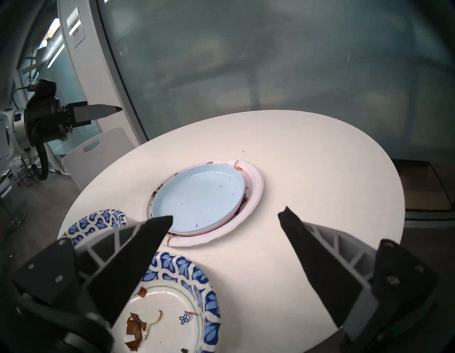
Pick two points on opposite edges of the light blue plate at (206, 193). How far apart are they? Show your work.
Actual span ≈ 18.2 cm
Edges: (152, 216), (244, 181)
Span in pixels = √((244 − 152)² + (216 − 181)²) = 98 px
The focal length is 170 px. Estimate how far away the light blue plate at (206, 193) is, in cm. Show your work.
Distance = focal length × actual span / span in pixels = 170 × 18.2 / 98 = 31.6 cm
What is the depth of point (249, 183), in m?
0.355
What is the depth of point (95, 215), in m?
0.329
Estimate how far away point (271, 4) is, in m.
0.593
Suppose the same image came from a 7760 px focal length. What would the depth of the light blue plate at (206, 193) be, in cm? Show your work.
Distance = focal length × actual span / span in pixels = 7760 × 18.2 / 98 = 1441.1 cm
